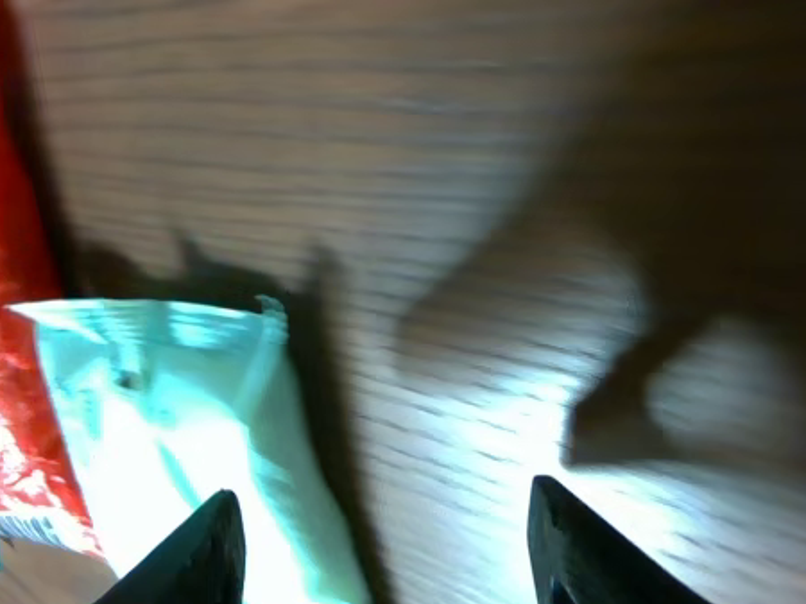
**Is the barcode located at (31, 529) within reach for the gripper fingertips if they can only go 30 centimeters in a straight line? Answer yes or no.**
Yes.

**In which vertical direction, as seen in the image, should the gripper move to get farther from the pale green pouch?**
Down.

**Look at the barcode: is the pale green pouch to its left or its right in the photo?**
Right.

